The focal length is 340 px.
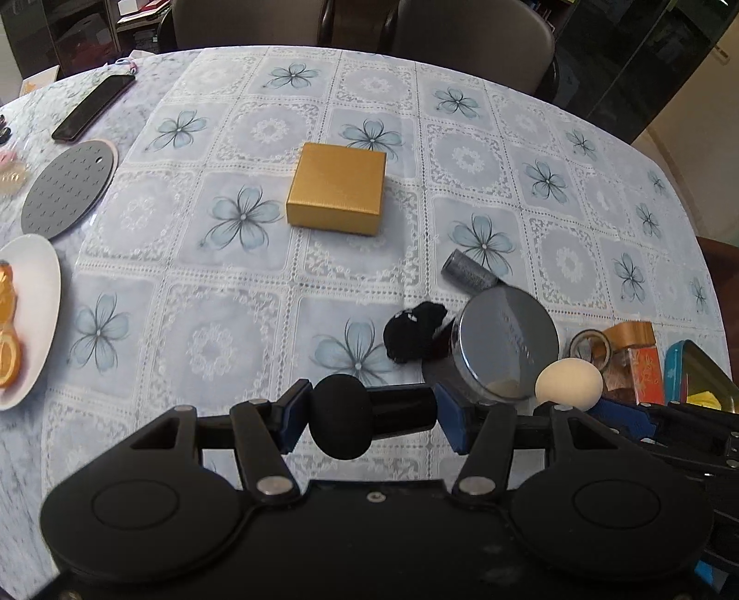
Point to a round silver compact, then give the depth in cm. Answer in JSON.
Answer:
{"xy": [506, 341], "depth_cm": 21.6}

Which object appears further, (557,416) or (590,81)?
(590,81)

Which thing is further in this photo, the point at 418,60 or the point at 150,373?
the point at 418,60

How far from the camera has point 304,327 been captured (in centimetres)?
29.2

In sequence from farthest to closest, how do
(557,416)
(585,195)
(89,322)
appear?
(585,195) > (89,322) > (557,416)

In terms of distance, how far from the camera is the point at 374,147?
0.38m

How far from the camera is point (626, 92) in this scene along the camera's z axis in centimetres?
130.1

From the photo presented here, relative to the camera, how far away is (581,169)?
0.46 m

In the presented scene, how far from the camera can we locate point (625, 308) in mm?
375

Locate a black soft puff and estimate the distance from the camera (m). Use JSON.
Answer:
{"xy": [411, 334], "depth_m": 0.274}

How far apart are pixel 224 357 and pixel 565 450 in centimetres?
26.5

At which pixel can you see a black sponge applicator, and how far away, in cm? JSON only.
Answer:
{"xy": [342, 415], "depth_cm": 13.2}

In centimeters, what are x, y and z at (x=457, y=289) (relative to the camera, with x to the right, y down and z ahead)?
(7.9, -1.5, 33.3)

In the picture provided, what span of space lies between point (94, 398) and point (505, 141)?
0.59 m

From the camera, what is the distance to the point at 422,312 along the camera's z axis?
0.28 m

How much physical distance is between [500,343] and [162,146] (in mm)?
429

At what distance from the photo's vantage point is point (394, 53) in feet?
2.75

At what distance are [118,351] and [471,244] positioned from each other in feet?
1.22

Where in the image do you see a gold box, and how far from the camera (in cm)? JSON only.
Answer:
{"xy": [337, 187], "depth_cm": 30.6}

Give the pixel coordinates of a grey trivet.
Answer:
(69,189)

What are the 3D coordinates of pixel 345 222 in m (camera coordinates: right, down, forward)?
(-0.030, -0.076, 0.316)

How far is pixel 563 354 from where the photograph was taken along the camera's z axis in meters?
0.33
